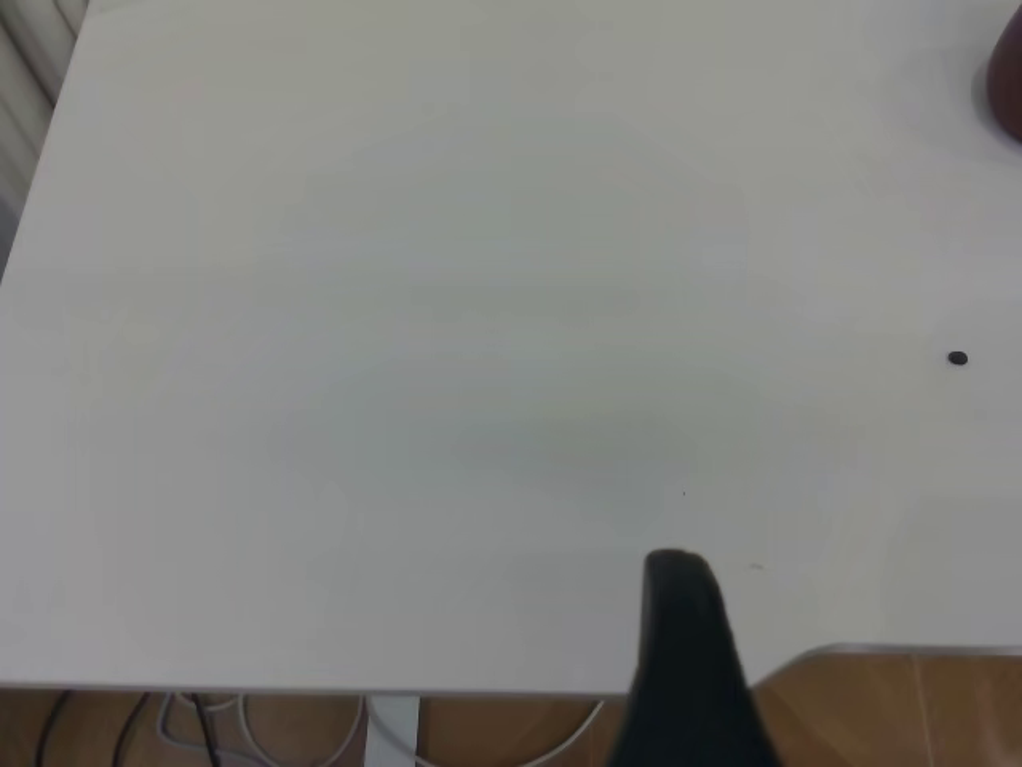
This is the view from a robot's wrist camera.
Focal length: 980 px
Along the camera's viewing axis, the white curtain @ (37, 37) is 63 cm out.
